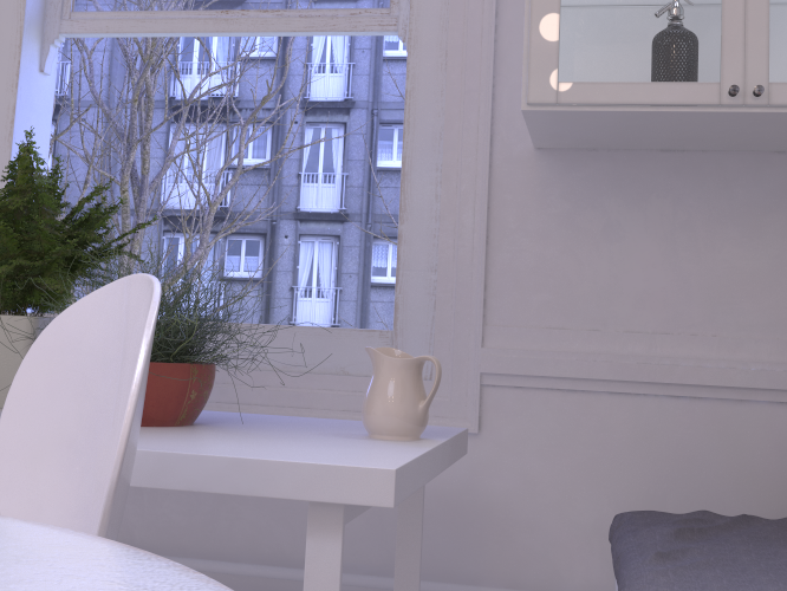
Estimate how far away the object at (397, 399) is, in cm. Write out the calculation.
Edges: (393, 347), (393, 440)
True size ≈ 15.8 cm
Size in the image = 440 - 347 = 93 px
Focal length ≈ 1050 px
Depth = focal length · true size / size in the image = 1050 · 15.8 / 93 = 178.4 cm
